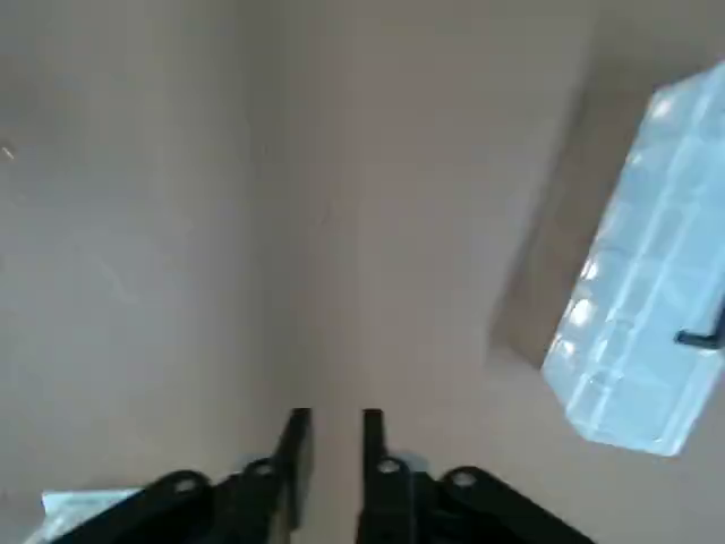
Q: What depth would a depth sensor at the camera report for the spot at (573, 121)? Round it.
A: 46 centimetres
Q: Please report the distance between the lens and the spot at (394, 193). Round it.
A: 48 centimetres
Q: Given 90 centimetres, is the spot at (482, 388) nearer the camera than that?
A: yes
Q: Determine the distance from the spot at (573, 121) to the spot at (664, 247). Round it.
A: 16 centimetres
